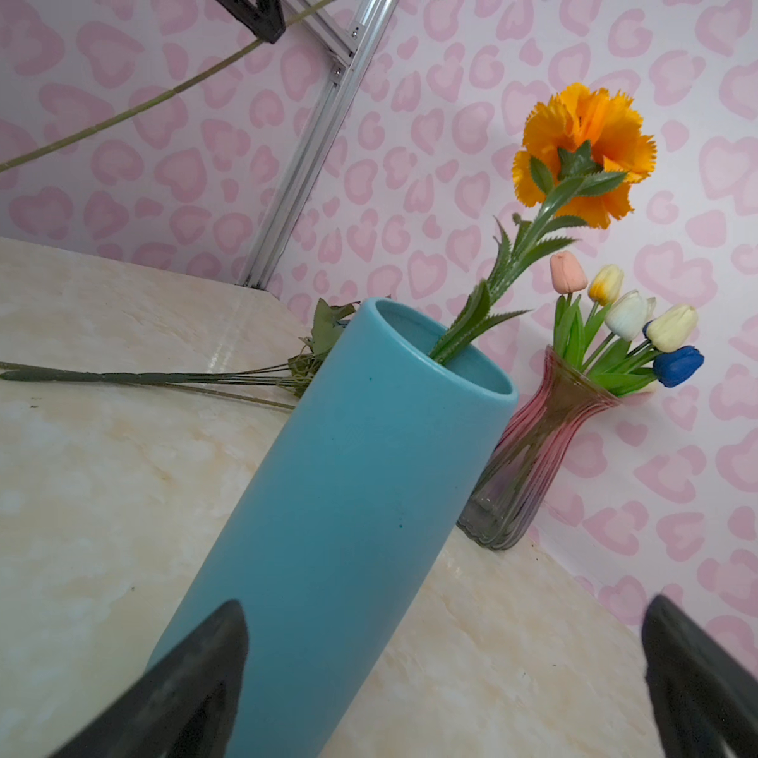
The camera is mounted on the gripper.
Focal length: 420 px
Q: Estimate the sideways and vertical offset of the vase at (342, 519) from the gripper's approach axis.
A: 1.3 inches to the left / 0.8 inches down
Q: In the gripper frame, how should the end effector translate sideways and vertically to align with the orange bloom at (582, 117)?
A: 3.2 inches to the right / 4.1 inches up
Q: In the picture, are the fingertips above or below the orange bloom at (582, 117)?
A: below
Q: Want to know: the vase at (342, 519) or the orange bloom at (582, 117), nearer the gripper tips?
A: the vase
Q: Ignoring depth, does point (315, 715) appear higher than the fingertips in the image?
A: no
